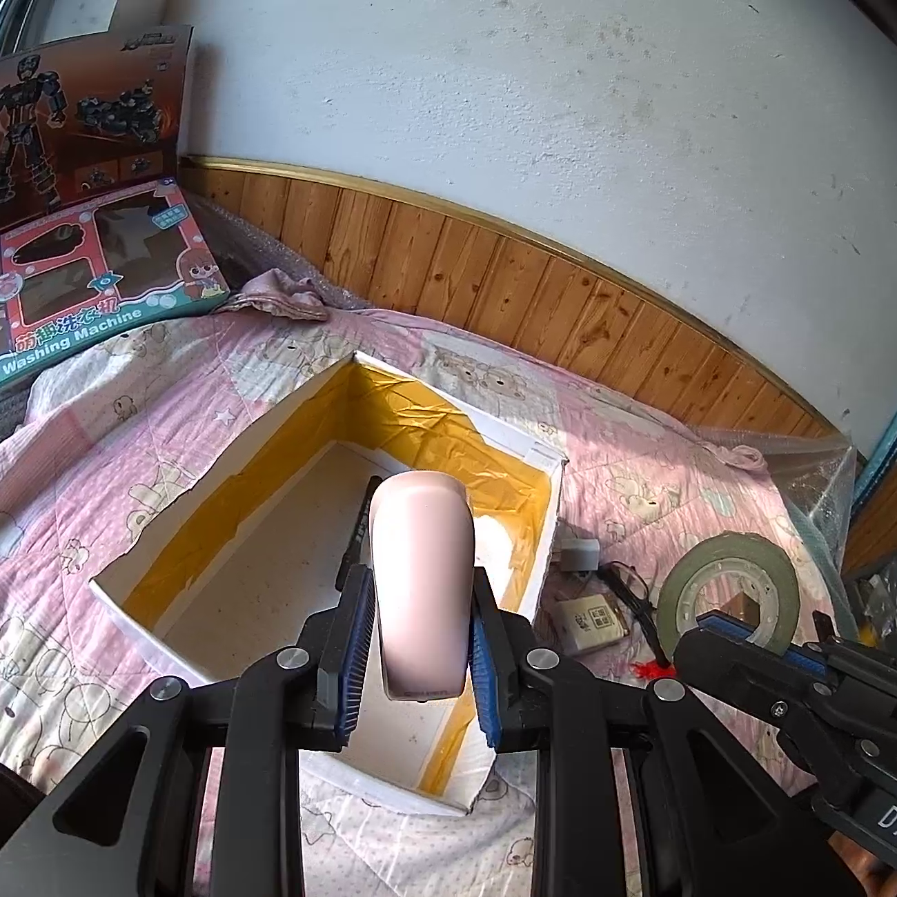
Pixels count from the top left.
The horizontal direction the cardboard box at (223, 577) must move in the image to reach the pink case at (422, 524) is right.
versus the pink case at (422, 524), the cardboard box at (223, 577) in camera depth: farther
